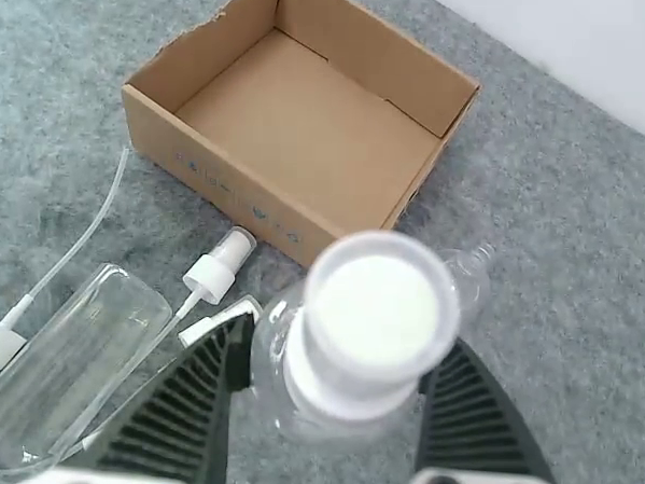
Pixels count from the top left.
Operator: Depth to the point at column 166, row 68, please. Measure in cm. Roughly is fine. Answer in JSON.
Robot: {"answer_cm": 29}
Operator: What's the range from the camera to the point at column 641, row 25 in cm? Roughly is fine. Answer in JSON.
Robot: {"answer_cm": 37}
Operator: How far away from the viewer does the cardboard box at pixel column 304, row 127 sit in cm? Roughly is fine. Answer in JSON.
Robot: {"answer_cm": 34}
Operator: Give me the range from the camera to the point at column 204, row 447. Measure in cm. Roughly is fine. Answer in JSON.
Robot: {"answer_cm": 9}
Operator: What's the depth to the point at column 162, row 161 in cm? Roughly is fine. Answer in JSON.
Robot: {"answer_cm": 29}
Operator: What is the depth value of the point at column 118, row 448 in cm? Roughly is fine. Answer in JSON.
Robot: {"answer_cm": 8}
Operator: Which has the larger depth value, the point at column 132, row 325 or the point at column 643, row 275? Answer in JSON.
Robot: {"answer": "point at column 643, row 275"}
